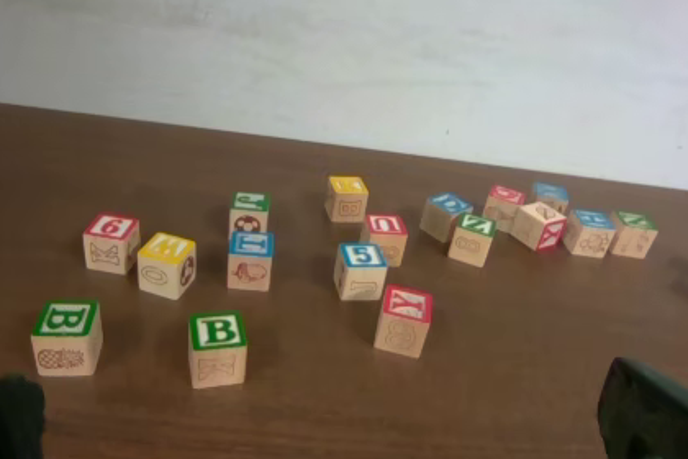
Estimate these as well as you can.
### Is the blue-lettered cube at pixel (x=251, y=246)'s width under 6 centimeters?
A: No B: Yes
B: Yes

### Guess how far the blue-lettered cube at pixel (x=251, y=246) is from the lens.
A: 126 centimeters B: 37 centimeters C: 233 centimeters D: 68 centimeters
B: 37 centimeters

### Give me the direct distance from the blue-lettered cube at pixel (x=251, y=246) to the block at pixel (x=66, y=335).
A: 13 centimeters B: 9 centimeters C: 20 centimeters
A: 13 centimeters

